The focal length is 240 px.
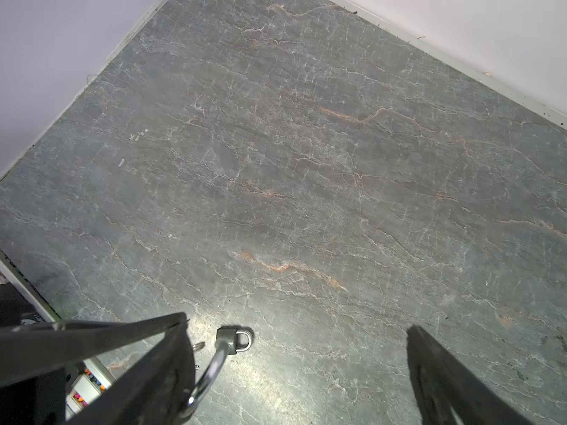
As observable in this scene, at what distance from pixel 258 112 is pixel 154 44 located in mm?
265

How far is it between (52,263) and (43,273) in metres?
0.020

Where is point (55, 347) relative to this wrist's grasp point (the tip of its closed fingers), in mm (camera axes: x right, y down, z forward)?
(-96, 3, 8)

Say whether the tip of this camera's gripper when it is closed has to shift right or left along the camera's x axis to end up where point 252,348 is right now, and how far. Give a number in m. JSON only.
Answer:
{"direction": "left", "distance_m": 0.048}

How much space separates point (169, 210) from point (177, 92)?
0.701ft

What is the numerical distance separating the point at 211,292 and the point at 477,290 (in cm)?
39.4

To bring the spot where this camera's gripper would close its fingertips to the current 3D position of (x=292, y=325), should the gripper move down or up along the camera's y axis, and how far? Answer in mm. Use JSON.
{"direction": "down", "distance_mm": 107}

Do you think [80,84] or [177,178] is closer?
[177,178]

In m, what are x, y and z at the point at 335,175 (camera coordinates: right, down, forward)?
(0.086, -0.058, 0.388)

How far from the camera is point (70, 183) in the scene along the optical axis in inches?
17.58

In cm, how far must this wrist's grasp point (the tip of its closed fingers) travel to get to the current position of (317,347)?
28.6

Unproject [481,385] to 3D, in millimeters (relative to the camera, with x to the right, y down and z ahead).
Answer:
(54, 44, 63)

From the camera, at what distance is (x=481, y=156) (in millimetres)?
363

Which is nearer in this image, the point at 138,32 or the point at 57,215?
the point at 57,215

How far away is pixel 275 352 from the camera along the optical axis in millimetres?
351

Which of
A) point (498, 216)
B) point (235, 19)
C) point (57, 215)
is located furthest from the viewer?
point (235, 19)

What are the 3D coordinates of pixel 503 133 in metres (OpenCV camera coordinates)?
(0.360, -0.122, 0.365)

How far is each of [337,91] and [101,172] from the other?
1.450 ft

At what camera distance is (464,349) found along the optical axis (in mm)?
321

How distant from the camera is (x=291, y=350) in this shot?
34.9 centimetres

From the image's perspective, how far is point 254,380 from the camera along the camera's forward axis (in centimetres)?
34.8

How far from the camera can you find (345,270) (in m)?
0.359

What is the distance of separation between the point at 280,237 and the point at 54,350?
291 mm

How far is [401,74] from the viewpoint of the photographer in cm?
40.5

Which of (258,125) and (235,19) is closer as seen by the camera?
(258,125)

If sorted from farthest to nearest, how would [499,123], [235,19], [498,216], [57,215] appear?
[235,19] > [57,215] > [499,123] > [498,216]

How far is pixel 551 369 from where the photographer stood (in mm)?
303
